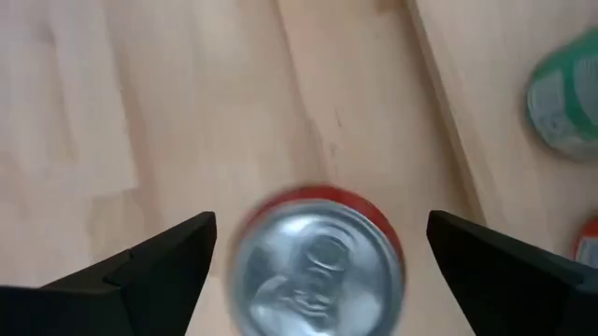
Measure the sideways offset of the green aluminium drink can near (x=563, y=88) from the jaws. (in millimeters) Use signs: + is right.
120
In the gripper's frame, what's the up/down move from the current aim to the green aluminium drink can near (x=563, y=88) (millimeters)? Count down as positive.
-42
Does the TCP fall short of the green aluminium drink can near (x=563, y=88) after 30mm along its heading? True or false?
True.
